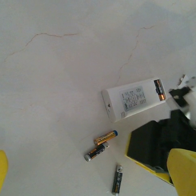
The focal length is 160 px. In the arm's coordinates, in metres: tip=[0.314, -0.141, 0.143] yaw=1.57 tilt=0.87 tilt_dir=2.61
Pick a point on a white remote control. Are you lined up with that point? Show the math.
White remote control: pixel (135, 99)
Spot straight below the gripper: (34, 150)
Offset right in the image ≈ 0.162 m
Offset up in the image ≈ 0.081 m
Image right, in the arm's axes = (cos(yaw), sin(yaw)) = (cos(1.57), sin(1.57)) = (0.001, 1.000)
Image up, in the arm's axes = (-sin(yaw), cos(yaw)) = (-1.000, 0.001)
Move = offset right × image right + offset up × image up = 0.162 × (0.001, 1.000) + 0.081 × (-1.000, 0.001) = (-0.081, 0.162) m
New position = tip + move = (0.314, -0.141) + (-0.081, 0.162) = (0.233, 0.021) m
Distance to move = √((-0.081)² + 0.162²) = 0.181 m
Lined up (within 0.02 m)? 0.181 ≥ 0.02, so no
